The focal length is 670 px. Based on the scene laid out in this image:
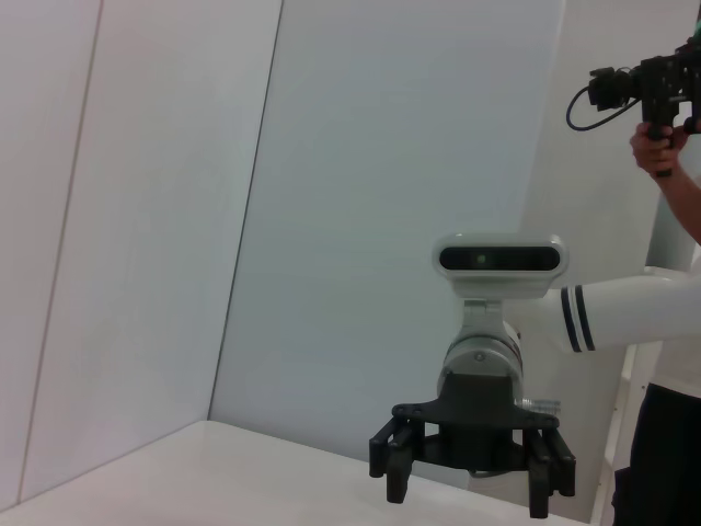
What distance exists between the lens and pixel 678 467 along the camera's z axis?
1171 mm

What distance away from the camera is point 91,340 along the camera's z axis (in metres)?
0.683

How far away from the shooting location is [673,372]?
120.1 centimetres

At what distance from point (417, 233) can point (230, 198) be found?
0.265m

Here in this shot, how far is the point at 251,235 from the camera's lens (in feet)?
3.190

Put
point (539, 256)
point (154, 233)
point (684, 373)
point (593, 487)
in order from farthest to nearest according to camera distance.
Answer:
point (593, 487) > point (684, 373) > point (154, 233) > point (539, 256)

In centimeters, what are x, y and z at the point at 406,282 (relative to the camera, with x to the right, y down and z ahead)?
(8.9, 2.2, 93.2)

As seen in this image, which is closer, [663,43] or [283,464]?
[283,464]

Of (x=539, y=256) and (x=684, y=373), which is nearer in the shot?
(x=539, y=256)

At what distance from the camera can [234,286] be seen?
3.200 feet

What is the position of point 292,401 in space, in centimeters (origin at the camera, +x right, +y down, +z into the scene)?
(-7.2, 19.4, 95.8)

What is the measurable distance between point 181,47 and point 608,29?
5.243ft

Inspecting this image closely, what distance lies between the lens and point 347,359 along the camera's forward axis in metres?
0.944

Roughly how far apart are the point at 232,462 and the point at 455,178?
18.79 inches

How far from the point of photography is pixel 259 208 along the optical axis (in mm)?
971

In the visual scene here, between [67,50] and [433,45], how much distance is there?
0.523 m

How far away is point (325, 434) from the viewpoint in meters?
0.948

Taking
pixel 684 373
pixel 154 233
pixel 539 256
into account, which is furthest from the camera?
pixel 684 373

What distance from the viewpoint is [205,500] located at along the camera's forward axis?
70.5 centimetres

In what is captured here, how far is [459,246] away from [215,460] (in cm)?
43.1

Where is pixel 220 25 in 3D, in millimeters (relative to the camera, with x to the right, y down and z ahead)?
(-149, -293, 819)

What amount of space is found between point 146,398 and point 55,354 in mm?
191

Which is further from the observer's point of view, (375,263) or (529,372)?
(529,372)
